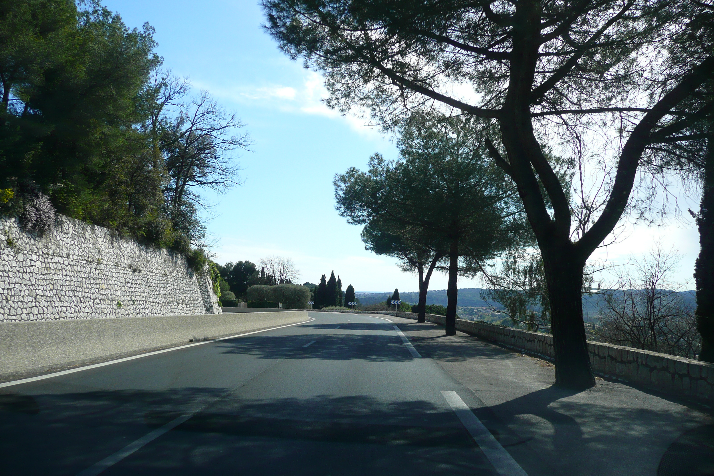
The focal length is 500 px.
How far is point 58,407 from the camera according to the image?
6.14 m

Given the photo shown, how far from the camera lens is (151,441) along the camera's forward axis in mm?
4930

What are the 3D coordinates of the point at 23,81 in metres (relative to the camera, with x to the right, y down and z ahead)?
(-10.26, -4.82, 15.37)

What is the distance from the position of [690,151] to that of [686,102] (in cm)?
93

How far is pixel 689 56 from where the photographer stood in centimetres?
905

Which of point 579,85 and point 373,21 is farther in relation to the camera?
point 579,85

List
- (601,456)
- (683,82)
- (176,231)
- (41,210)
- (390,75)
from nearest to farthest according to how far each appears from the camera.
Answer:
(601,456)
(683,82)
(390,75)
(41,210)
(176,231)

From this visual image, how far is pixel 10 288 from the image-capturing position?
1488cm

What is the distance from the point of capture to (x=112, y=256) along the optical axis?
21656mm

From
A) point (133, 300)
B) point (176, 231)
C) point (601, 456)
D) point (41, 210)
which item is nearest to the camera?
point (601, 456)

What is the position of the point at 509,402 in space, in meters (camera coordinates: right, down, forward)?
(2.22, 2.39, 7.23)

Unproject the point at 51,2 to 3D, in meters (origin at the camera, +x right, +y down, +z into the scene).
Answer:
(-10.26, -7.92, 16.77)

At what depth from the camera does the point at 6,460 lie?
427 centimetres

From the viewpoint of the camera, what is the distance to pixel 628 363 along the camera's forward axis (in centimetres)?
934

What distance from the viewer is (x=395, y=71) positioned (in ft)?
34.3

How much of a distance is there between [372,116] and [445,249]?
462 inches

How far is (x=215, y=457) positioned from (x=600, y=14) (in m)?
9.72

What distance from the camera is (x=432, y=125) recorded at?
505 inches

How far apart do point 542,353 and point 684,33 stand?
8148 millimetres

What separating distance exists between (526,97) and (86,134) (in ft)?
47.8

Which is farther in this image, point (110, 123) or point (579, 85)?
point (110, 123)

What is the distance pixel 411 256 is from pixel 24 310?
24.3m
